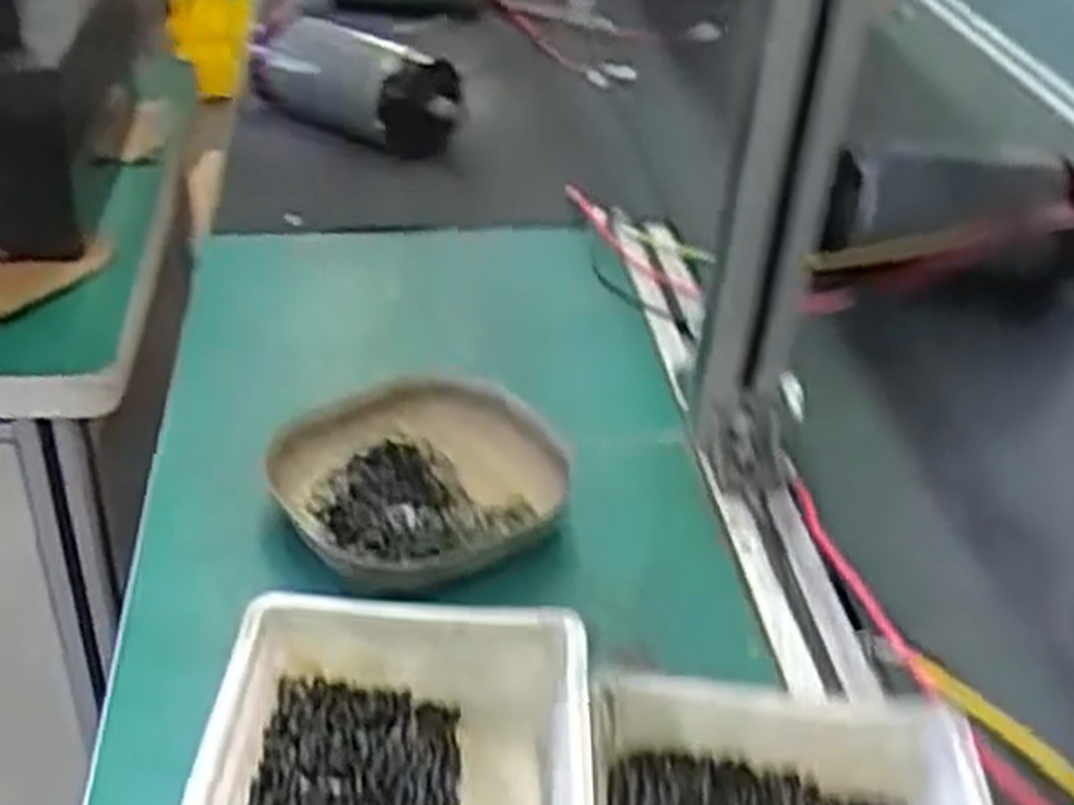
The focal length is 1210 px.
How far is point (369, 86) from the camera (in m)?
0.981
